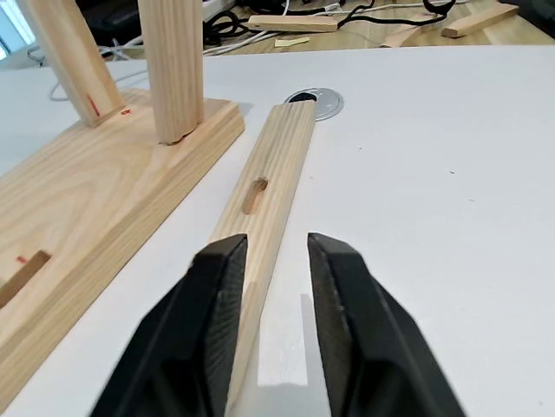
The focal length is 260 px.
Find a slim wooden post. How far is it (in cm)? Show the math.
Location: (56, 21)
Edge pixels: (51, 66), (94, 43)
Size in the image = √((94 − 51)² + (66 − 43)²) = 49 px
True size ≈ 3.5 cm
Distance from the camera = focal length × true size / size in the image = 260 × 3.5 / 49 = 18.6 cm
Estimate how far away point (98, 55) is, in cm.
20.7
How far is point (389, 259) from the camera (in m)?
0.143
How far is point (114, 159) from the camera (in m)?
0.193
